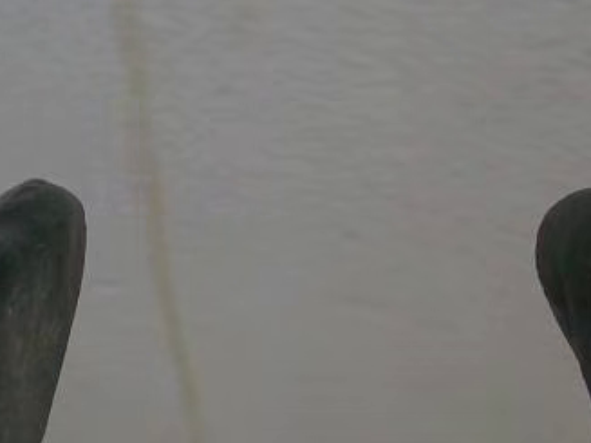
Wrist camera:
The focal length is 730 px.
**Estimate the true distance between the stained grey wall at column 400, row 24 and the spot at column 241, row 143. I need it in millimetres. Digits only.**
69

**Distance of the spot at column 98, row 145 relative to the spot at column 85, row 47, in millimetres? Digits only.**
38

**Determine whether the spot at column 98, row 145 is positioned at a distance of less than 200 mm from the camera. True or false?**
false

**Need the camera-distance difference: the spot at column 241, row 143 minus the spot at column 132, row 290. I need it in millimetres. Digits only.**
-56

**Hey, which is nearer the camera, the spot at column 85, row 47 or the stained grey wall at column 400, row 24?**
stained grey wall at column 400, row 24

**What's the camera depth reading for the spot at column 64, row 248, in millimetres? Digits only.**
91

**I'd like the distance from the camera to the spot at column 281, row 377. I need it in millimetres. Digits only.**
310

